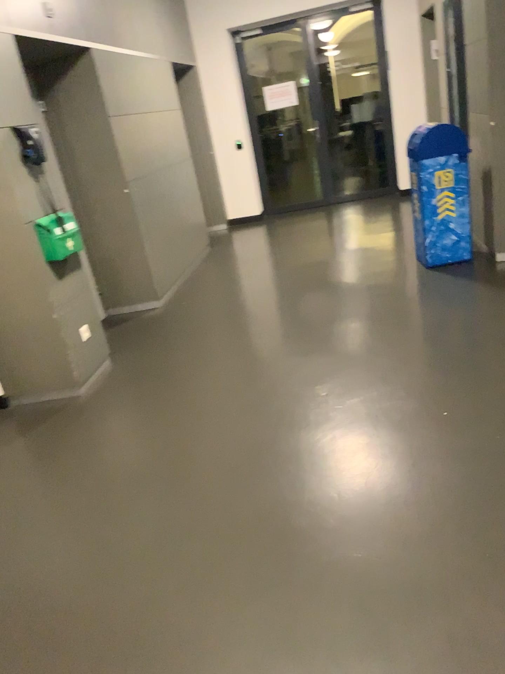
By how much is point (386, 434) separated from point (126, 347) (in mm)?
2318

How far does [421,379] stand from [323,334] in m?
0.90

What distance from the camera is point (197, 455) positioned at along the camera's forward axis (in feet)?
8.57

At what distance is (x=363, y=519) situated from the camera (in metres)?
2.01

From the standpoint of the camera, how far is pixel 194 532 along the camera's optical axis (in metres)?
2.13

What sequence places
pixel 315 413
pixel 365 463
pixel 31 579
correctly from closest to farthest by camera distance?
pixel 31 579 < pixel 365 463 < pixel 315 413

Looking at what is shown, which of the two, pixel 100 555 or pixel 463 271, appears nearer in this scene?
pixel 100 555

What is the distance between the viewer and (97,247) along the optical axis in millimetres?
4684

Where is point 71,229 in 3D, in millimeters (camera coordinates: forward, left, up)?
(3416, 1095, 611)

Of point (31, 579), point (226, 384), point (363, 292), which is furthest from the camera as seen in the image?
point (363, 292)

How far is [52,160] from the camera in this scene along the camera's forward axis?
443 cm

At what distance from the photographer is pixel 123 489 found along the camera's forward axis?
8.13 feet

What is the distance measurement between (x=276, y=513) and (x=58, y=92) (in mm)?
3633

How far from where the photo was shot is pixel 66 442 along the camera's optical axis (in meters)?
3.00

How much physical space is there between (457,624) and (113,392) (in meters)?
2.43

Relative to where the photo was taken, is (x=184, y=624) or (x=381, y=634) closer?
(x=381, y=634)

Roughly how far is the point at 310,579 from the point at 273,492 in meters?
0.49

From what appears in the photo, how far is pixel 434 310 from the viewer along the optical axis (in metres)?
3.65

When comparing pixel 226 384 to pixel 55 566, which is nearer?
pixel 55 566

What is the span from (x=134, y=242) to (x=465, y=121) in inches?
109

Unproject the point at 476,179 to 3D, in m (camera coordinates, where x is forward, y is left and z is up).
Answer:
(4.12, -1.65, 1.10)

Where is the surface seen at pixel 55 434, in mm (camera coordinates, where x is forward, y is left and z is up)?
(3107, 1083, -579)

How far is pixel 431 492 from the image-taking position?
207cm
